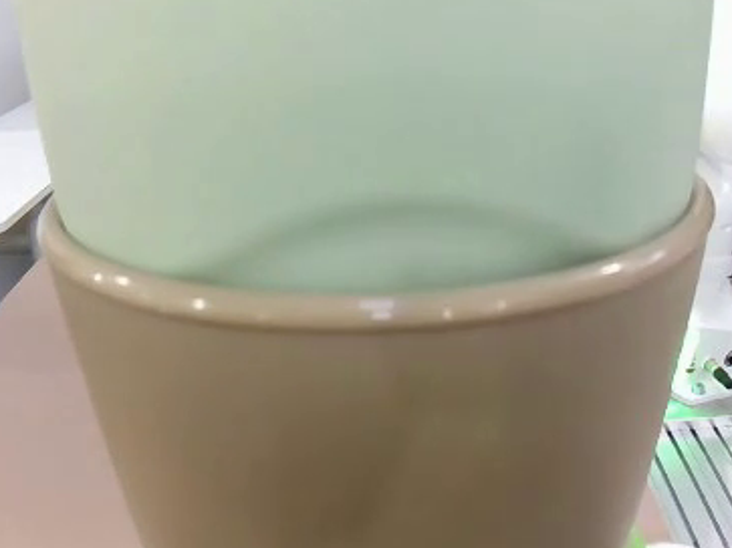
Q: How far off is pixel (495, 387) from pixel (581, 341) in centimetres?
A: My estimate is 1.0 cm.
Q: What's the range from the camera to pixel (495, 387) in centimetres?
A: Its depth is about 6.7 cm.
Q: I want to know how far pixel (543, 196) is from the camera. (in centimetres)
A: Roughly 6.5 cm.
Q: How far from the camera would you say pixel (164, 287) is in centimetres?
A: Around 6.6 cm.
Q: Work out how far pixel (79, 21) is from the camera's viewpoint. (in centimetres)
A: It's roughly 5.9 cm from the lens.
Q: What is the depth value of pixel (251, 188) in centimetres?
A: Looks like 6.3 cm.
